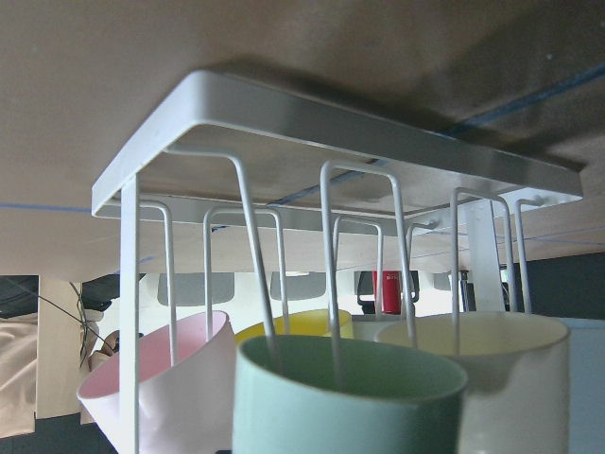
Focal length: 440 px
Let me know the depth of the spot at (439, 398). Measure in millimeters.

109 mm.

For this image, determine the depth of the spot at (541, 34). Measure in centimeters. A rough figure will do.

That's 11 cm.

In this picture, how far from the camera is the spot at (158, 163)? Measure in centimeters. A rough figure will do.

Close to 19 cm.

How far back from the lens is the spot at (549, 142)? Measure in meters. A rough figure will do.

Roughly 0.19 m.

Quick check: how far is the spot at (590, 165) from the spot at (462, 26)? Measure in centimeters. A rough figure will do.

Best guess: 17 cm.

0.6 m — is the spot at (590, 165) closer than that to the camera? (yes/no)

yes

